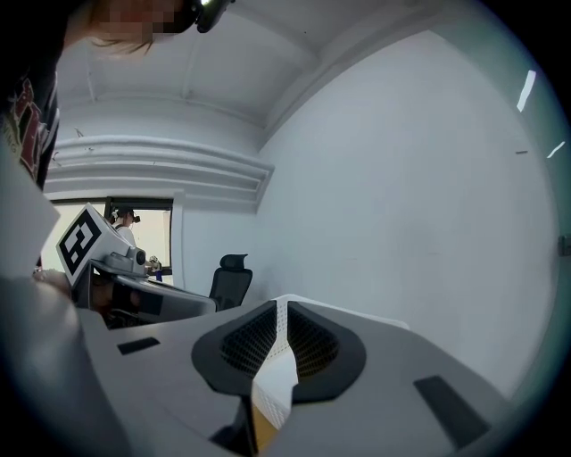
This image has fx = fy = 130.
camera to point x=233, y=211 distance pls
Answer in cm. I'd estimate 167.4cm.
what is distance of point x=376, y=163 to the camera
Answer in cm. The depth is 65.1cm.
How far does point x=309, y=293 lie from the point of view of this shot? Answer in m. Point x=309, y=293 sits about 1.070m away.
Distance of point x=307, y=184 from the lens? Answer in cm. Roughly 109.5cm from the viewpoint.
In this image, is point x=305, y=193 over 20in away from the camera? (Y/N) Y
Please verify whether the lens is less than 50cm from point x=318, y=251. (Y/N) N
